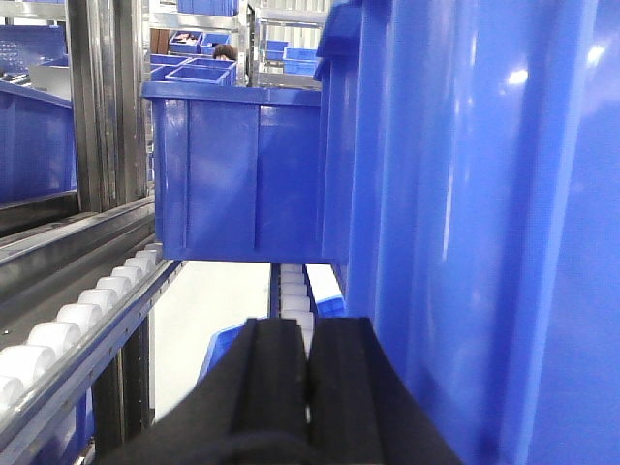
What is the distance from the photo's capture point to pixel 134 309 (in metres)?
0.473

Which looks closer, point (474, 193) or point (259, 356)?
point (259, 356)

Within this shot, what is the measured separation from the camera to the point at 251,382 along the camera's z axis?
89 mm

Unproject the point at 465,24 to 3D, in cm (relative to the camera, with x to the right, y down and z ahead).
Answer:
(4.5, -5.1, 13.1)

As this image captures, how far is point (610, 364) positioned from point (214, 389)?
0.133m

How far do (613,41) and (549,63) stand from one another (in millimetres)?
15

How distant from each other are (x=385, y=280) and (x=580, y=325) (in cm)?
6.4

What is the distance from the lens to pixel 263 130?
49.5 cm

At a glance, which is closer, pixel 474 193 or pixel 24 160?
pixel 474 193

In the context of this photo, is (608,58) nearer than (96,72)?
Yes

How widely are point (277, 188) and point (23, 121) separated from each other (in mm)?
536

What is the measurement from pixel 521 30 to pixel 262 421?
11.4 centimetres

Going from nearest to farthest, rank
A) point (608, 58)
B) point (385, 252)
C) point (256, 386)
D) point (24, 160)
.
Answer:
point (256, 386), point (608, 58), point (385, 252), point (24, 160)

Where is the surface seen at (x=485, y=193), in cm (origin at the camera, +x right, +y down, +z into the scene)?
(5.3, -0.6, 13.7)

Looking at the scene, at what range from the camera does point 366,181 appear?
241mm

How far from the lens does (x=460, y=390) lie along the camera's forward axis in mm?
143

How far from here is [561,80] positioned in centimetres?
12.1

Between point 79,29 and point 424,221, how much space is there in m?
0.826

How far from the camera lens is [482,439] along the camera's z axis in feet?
0.472

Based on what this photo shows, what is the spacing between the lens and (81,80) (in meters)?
0.815

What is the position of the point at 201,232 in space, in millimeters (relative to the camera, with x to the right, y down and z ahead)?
(-105, 22, 512)

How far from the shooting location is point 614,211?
0.414ft

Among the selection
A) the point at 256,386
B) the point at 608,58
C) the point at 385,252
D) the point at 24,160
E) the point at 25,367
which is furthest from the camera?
the point at 24,160
